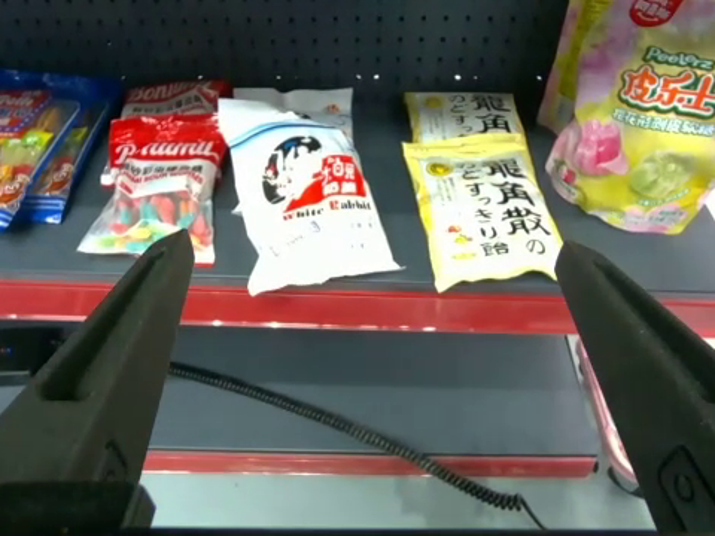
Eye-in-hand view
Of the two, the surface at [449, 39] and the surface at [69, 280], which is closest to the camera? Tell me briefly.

The surface at [69, 280] is closer.

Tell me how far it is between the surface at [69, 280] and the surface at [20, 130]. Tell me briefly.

Around 7.0 in, point to point.

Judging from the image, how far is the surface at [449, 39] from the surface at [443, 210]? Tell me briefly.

7.6 in

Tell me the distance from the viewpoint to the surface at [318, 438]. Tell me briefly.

Estimated at 24.9 in.

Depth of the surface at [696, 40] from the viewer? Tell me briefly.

It's 14.2 in away.

